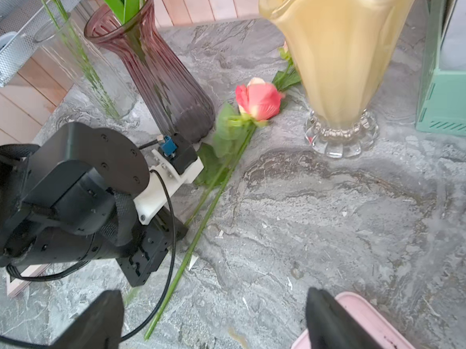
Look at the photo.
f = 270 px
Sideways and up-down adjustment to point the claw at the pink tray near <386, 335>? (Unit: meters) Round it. right: 0.14 / down: 0.14
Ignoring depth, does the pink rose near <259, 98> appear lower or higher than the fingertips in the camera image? higher
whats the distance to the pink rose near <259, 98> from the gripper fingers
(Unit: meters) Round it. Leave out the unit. 0.32
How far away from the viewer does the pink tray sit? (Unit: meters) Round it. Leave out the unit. 0.23
